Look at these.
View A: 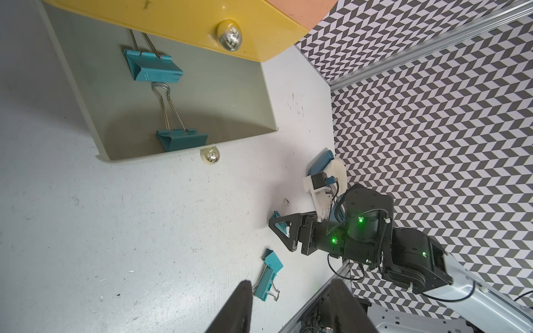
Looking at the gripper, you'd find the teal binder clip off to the left in this shot.
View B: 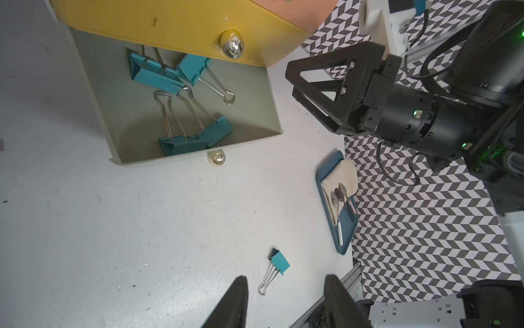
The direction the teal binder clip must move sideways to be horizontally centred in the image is right.
